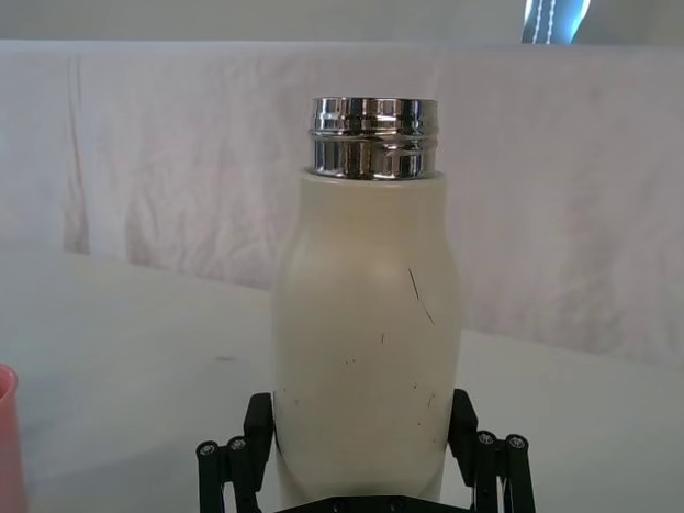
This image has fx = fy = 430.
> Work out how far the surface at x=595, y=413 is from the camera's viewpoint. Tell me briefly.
The surface at x=595, y=413 sits about 0.354 m away.
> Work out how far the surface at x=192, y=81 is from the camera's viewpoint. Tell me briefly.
The surface at x=192, y=81 sits about 0.585 m away.
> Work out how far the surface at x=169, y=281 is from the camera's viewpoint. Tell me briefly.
The surface at x=169, y=281 sits about 0.578 m away.
